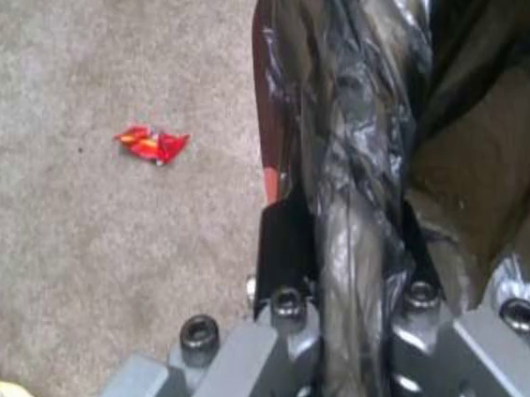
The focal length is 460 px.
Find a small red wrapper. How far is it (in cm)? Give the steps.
Location: (152, 143)
Edges: (114, 137), (181, 151)
Size in the image = sqrt((181 - 114)**2 + (151 - 137)**2) = 68 px
Actual size ~ 7.4 cm
Distance from the camera = focal length * actual size / size in the image = 460 * 7.4 / 68 = 50.1 cm
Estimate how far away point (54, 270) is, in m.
0.442
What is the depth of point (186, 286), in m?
0.463
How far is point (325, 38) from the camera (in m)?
0.126
